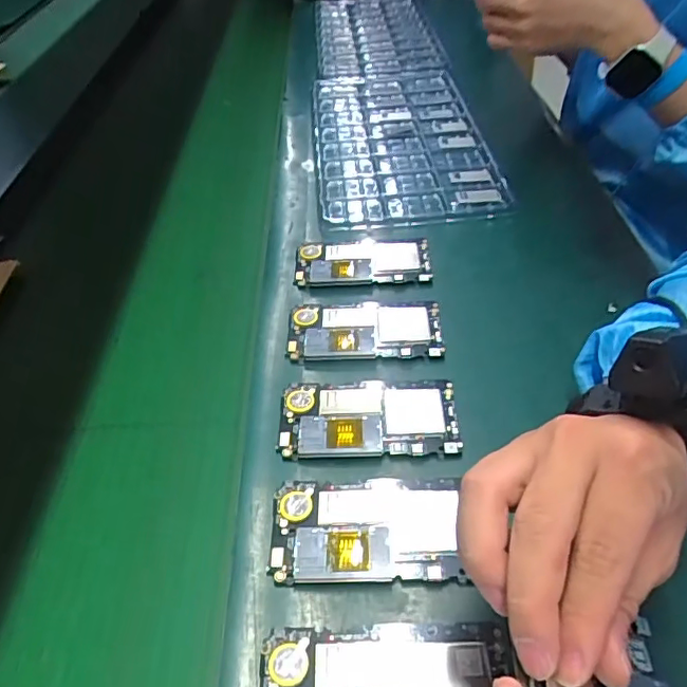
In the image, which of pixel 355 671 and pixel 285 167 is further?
pixel 285 167

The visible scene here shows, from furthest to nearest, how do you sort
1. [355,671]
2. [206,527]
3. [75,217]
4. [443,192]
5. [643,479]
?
[75,217] > [443,192] > [206,527] > [355,671] > [643,479]

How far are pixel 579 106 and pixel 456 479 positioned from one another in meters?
0.596

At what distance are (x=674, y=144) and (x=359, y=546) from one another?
20.07 inches

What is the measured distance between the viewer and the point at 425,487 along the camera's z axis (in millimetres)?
378

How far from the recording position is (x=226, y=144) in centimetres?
96.9

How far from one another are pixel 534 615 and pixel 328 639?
0.137 m

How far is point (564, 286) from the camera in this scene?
1.763 feet

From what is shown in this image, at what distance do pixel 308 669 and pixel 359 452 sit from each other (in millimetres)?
139

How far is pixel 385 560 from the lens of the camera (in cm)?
34.3

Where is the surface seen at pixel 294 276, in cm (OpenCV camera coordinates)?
(-4.6, -6.3, 55.4)

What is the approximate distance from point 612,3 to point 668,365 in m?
0.438

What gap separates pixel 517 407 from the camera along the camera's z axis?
42.7 centimetres

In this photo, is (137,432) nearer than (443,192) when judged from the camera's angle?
Yes

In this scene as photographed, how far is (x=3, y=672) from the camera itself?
329 millimetres

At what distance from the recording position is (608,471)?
9.33 inches

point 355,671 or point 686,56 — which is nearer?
point 355,671

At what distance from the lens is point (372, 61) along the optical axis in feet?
3.057

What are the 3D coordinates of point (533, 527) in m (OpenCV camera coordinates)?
(0.073, 0.071, 0.228)

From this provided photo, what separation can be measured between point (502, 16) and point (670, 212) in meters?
0.291

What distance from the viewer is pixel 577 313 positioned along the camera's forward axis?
510 millimetres

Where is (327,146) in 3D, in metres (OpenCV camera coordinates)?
(-0.021, -0.248, 0.741)

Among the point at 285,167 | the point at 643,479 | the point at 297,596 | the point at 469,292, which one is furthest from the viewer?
the point at 285,167
